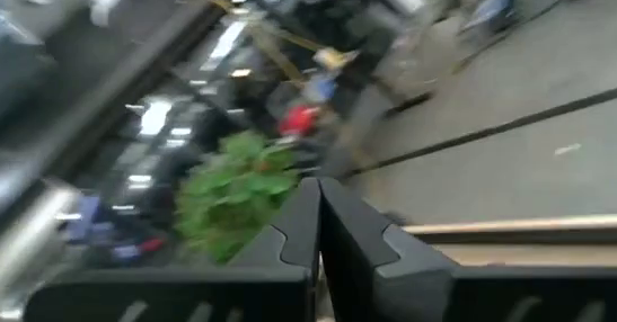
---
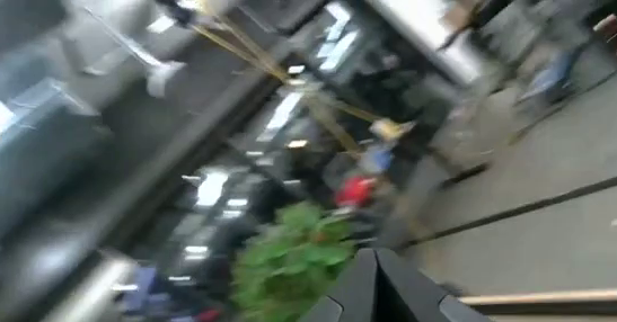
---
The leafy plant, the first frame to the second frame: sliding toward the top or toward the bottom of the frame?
toward the bottom

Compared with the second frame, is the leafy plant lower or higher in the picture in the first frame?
higher

